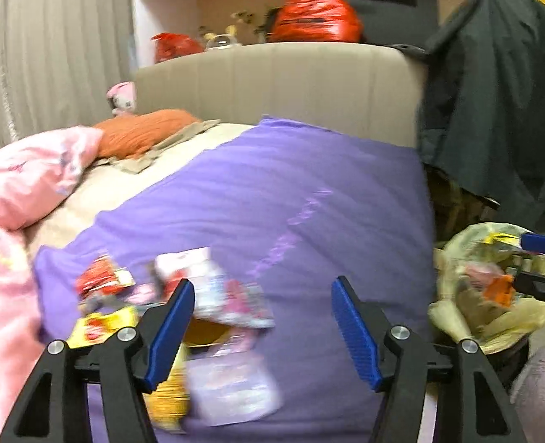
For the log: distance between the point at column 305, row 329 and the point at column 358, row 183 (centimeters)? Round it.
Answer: 36
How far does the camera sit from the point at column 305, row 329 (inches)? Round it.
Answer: 11
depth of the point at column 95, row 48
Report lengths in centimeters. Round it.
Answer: 134
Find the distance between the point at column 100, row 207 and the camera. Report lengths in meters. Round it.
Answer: 0.52
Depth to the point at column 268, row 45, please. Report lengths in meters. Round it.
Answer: 0.82
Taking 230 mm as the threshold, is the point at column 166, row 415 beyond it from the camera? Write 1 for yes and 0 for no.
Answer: 0
